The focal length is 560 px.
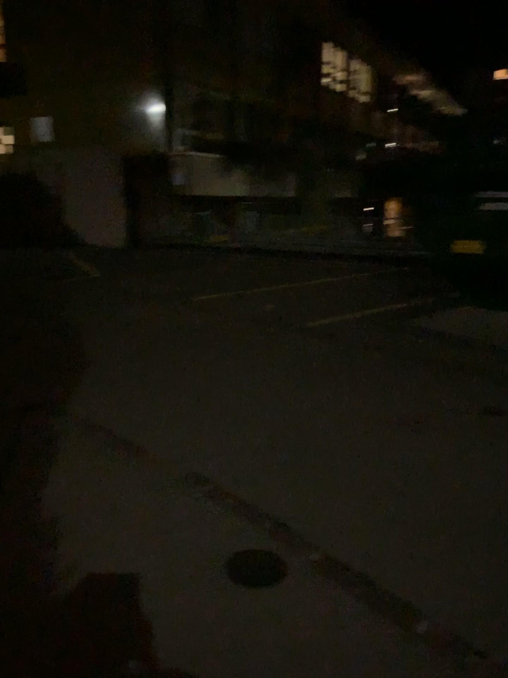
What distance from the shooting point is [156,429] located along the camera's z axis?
3.96 meters

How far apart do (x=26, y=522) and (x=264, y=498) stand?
1203 millimetres

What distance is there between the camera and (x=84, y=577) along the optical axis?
232cm

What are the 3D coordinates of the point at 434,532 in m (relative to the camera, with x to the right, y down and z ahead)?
(0.89, 0.98, 2.77)

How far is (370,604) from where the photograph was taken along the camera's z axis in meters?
2.26

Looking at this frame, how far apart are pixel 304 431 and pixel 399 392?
1341mm

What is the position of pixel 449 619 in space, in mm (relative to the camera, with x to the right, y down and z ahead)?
(763, 1115, 2186)

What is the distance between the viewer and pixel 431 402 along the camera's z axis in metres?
4.68

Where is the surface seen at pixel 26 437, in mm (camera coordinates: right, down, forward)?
(-1525, 710, 3801)

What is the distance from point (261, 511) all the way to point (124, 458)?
3.36 ft

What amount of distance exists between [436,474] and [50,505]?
7.19ft

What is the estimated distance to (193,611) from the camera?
2.17m

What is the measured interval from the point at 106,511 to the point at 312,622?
1.22 metres

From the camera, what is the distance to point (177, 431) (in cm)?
393

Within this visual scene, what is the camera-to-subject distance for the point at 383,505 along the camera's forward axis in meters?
3.01

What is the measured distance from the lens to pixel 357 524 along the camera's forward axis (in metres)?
2.82

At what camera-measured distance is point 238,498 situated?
3.04 metres
